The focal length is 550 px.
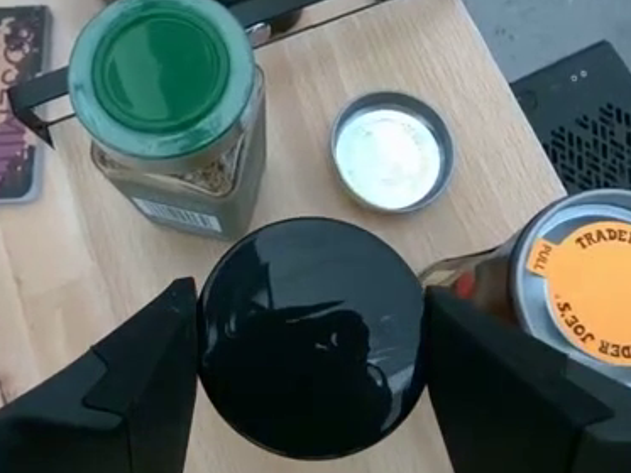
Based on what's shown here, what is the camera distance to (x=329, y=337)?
0.326ft

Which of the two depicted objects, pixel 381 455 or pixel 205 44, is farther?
pixel 381 455

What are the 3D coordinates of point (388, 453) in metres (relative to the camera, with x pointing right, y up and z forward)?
(0.027, -0.082, 0.214)

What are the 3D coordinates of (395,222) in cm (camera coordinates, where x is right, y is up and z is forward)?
(3.2, 0.6, 23.2)

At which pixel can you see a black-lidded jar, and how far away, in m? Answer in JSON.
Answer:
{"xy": [308, 328], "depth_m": 0.099}

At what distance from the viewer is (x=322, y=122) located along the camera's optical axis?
238 mm

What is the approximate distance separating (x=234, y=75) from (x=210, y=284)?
5.3cm

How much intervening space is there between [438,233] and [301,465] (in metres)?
0.11

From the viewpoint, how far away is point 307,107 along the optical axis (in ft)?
0.78

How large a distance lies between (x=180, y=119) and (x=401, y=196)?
0.13 m

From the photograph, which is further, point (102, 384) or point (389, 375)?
point (389, 375)

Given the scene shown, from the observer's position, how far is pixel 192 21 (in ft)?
0.41

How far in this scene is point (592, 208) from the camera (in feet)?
0.43

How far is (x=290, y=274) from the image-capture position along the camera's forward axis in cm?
10.2

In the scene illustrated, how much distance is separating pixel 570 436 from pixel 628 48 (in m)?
1.47

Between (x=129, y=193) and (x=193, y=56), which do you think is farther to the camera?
(x=129, y=193)

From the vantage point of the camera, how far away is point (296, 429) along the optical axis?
0.10 meters

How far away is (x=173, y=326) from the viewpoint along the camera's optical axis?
0.08 meters

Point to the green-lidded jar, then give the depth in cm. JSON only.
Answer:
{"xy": [161, 68], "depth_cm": 12.4}
